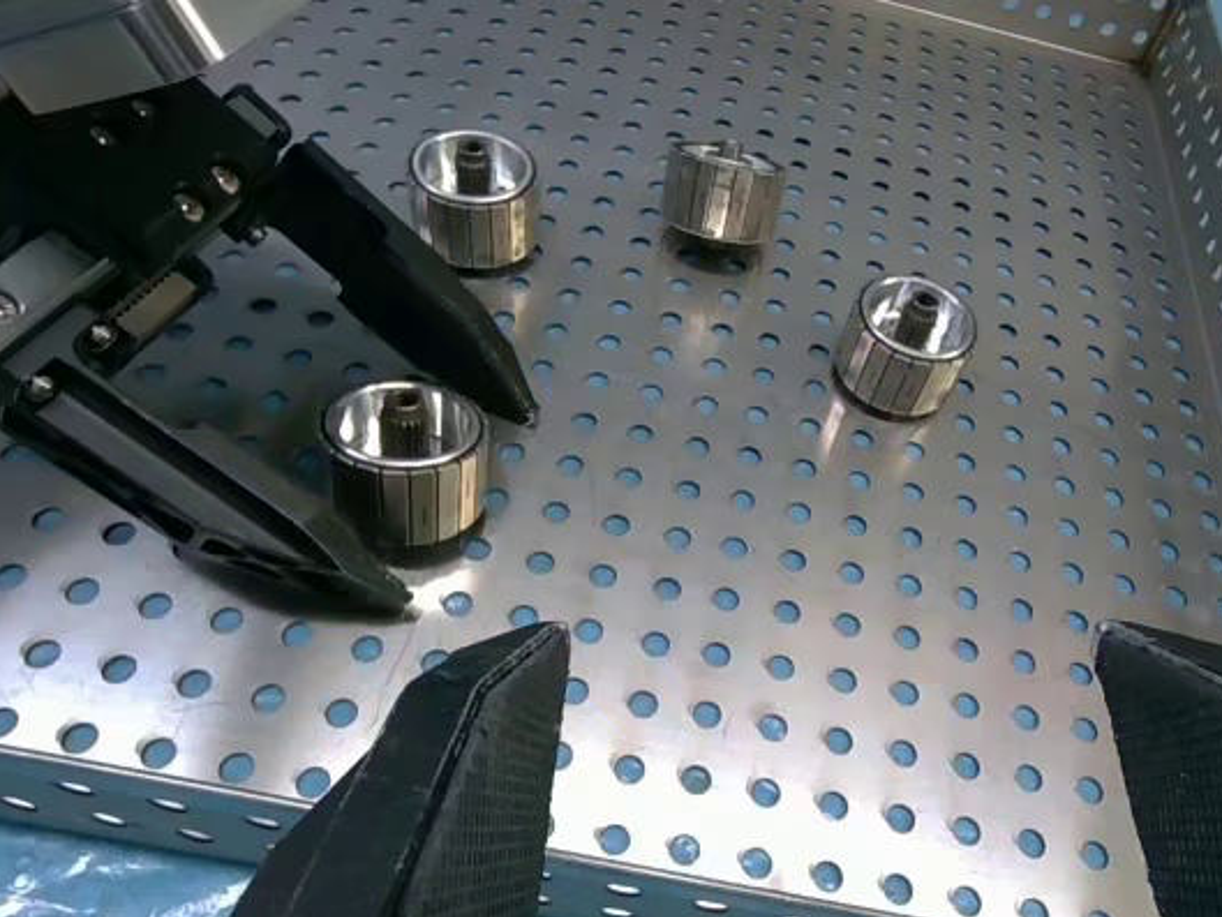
Planning a pinch grasp on the metal roller @ x=410, y=444: how wide is it, in centimeters?
Answer:
roughly 3.3 centimeters
Looking at this photo, what's the depth of the metal roller @ x=410, y=444, in centimeters?
Answer:
roughly 21.4 centimeters
